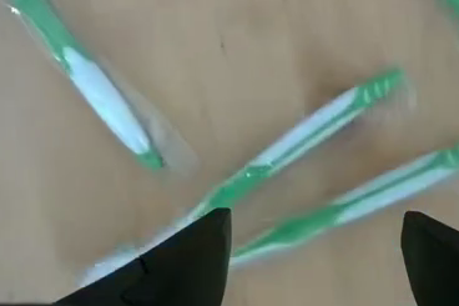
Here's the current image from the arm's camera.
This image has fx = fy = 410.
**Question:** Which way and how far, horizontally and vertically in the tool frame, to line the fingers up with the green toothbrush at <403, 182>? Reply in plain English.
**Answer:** Move 4.9 cm right and 2.2 cm down.

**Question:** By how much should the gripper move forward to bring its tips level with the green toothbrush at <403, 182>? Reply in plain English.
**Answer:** Around 7.9 cm forward.

